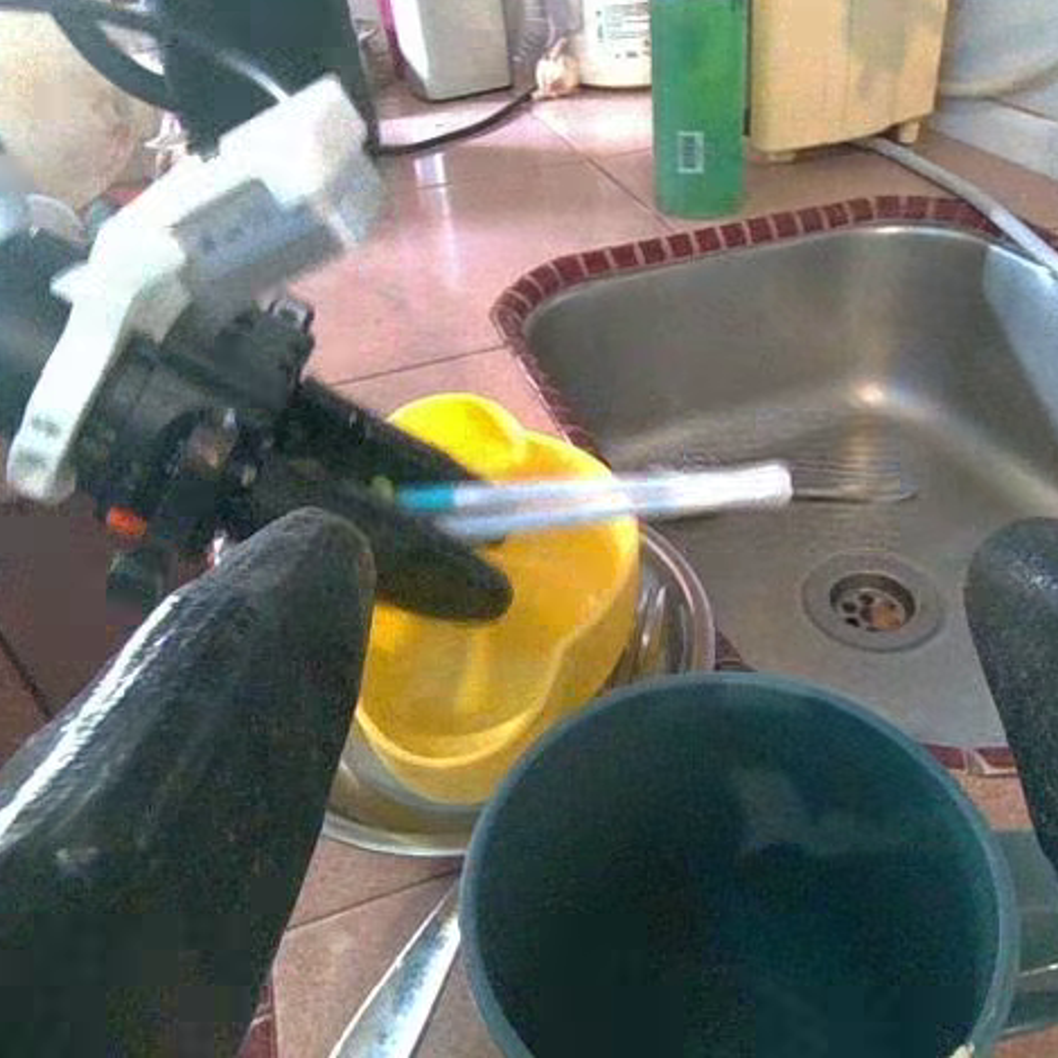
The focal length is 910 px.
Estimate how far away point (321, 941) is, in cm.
23.8
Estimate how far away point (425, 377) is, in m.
0.47
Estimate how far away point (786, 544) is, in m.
0.59
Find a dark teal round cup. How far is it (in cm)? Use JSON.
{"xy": [725, 867], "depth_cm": 19.7}
